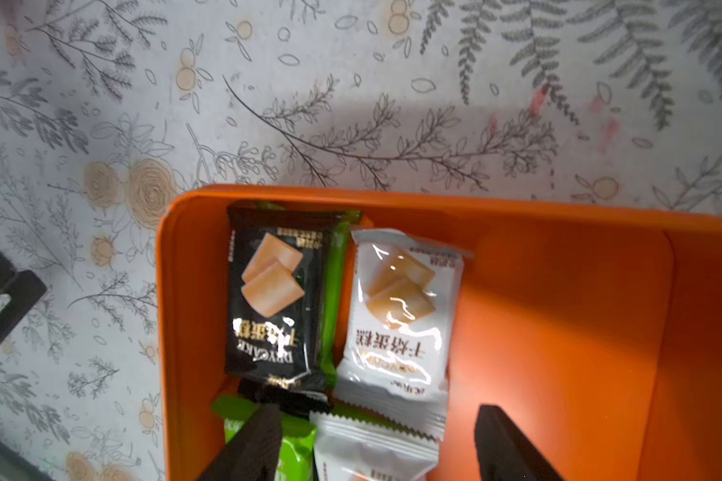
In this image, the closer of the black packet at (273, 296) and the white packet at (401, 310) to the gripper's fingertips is the white packet.
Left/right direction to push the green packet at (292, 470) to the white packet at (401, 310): right.
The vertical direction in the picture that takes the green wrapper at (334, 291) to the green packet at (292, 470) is down.
